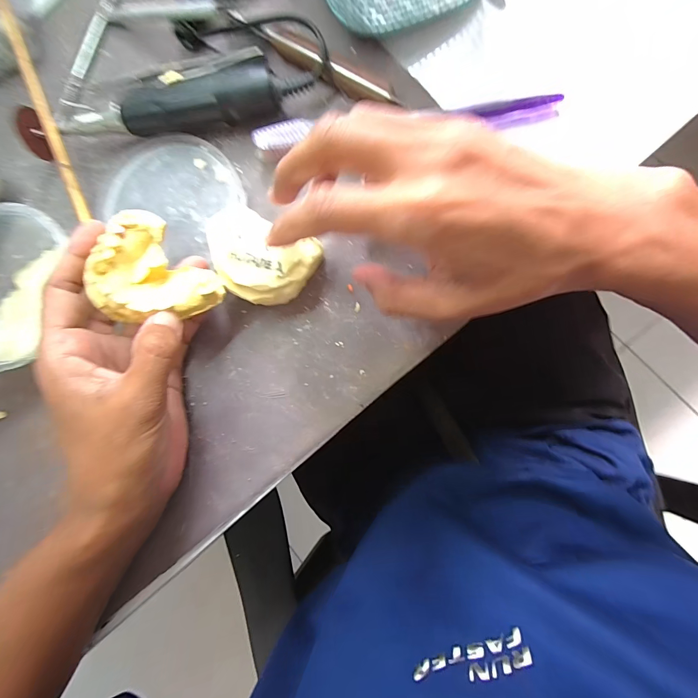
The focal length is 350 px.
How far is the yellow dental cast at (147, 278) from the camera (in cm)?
20.2
